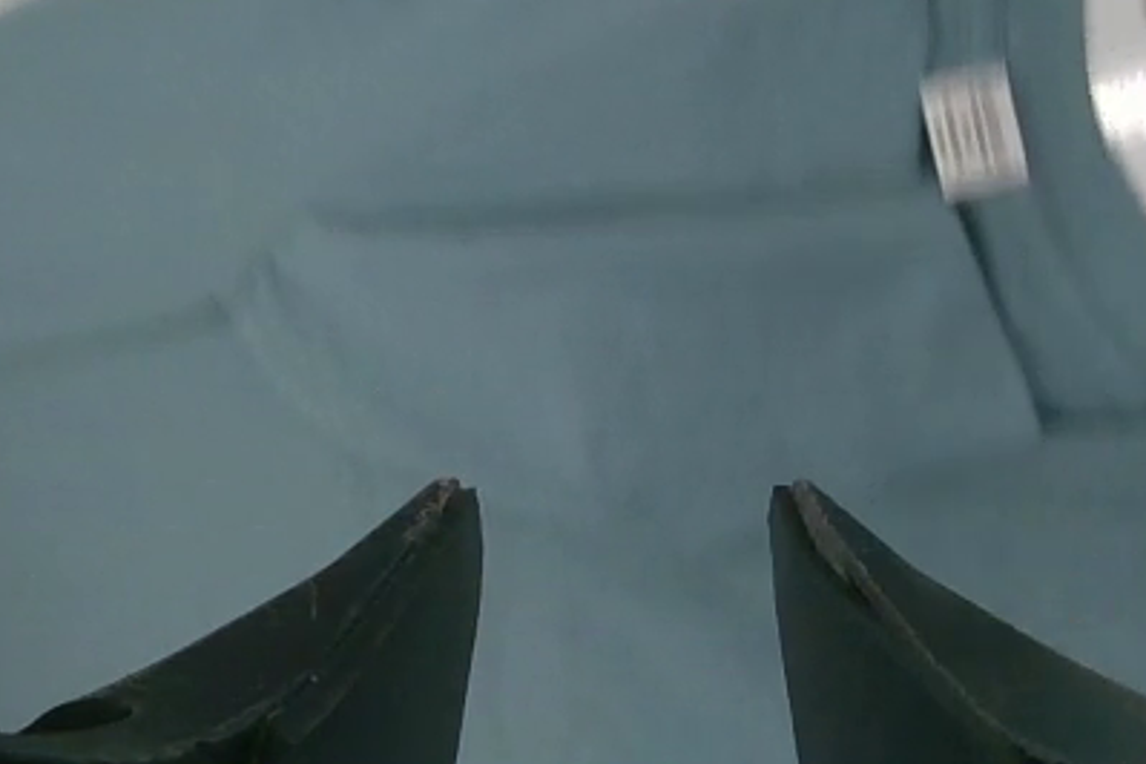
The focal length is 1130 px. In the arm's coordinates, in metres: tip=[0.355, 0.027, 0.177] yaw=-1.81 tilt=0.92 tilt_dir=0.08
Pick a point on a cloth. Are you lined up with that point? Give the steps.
Cloth: pixel (498, 162)
Spot straight below the gripper: (858, 421)
Gap right in the picture ≈ -0.103 m
Gap up in the picture ≈ 0.073 m
Picture right, in the arm's axes = (cos(yaw), sin(yaw)) = (cos(-1.81), sin(-1.81)) = (-0.237, -0.972)
Picture up, in the arm's axes = (-sin(yaw), cos(yaw)) = (0.972, -0.237)
Move = gap right × picture right + gap up × picture up = -0.103 × (-0.237, -0.972) + 0.073 × (0.972, -0.237) = (0.095, 0.083) m
Goal = tip + move = (0.355, 0.027) + (0.095, 0.083) = (0.450, 0.110) m
Length of the move = √(0.095² + 0.083²) = 0.126 m
Lined up (within 0.02 m)? 0.126 ≥ 0.02, so no
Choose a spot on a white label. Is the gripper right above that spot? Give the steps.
White label: pixel (975, 139)
Spot straight below the gripper: (858, 421)
Gap right in the picture ≈ 0.029 m
Gap up in the picture ≈ 0.071 m
Picture right, in the arm's axes = (cos(yaw), sin(yaw)) = (cos(-1.81), sin(-1.81)) = (-0.237, -0.972)
Picture up, in the arm's axes = (-sin(yaw), cos(yaw)) = (0.972, -0.237)
Move = gap right × picture right + gap up × picture up = 0.029 × (-0.237, -0.972) + 0.071 × (0.972, -0.237) = (0.062, -0.045) m
Goal = tip + move = (0.355, 0.027) + (0.062, -0.045) = (0.417, -0.018) m
Length of the move = √(0.062² + (-0.045)²) = 0.077 m
Lined up (within 0.02 m)? 0.077 ≥ 0.02, so no
